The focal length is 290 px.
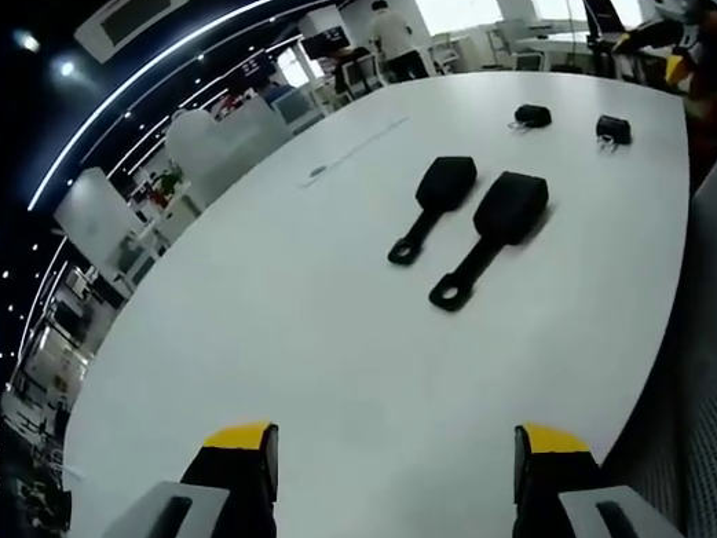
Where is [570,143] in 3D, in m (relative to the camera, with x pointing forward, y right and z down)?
(0.289, 0.277, -0.177)

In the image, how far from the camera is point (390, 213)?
0.346 m

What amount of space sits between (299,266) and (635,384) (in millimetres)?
358

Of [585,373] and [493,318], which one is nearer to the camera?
[585,373]

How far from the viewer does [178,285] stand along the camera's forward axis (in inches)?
22.38

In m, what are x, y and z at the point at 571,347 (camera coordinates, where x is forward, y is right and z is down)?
(0.148, 0.139, 0.050)

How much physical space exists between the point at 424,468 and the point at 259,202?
2.021 ft

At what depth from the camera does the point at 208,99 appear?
3.954 m

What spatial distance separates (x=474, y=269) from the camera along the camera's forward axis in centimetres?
22.6

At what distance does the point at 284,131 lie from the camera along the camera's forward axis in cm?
112.0

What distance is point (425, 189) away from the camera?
0.998ft

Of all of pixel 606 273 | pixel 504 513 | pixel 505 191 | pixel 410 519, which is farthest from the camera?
pixel 505 191

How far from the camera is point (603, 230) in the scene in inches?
7.43

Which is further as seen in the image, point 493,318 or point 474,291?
point 474,291

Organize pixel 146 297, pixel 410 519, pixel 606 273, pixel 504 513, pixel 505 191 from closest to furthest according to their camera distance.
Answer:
pixel 504 513
pixel 410 519
pixel 606 273
pixel 505 191
pixel 146 297

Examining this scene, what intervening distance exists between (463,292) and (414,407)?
0.316 ft

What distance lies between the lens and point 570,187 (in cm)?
23.9

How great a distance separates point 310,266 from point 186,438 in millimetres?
262

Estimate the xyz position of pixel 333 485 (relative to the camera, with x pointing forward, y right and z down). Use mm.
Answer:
(162, -22, 149)

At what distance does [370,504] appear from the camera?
14.2cm

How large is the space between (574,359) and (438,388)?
0.095m

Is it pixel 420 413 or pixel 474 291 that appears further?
pixel 474 291

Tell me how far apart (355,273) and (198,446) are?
0.856 ft
